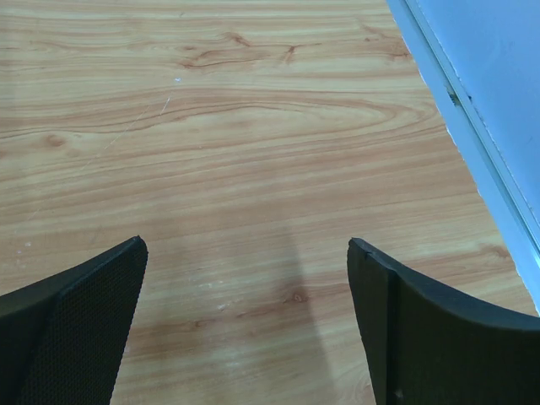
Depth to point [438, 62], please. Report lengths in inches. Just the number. 13.1
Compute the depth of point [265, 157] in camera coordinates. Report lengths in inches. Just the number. 8.9
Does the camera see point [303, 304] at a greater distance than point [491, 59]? no
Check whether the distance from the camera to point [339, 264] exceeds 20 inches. no
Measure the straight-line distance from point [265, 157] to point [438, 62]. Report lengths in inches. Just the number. 8.5
